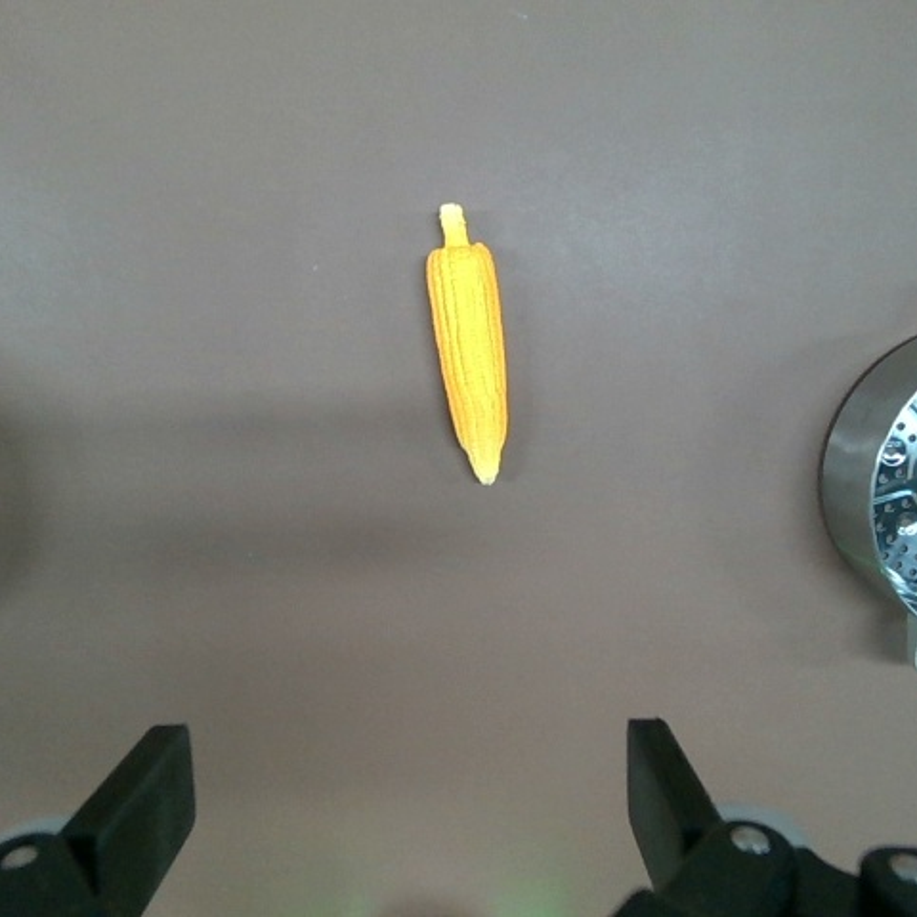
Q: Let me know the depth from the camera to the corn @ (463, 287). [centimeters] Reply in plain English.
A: The camera is 52.1 centimetres from the corn @ (463, 287).
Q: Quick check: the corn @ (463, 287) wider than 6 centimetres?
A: No.
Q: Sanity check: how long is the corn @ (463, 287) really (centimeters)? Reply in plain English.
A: close to 20.8 centimetres
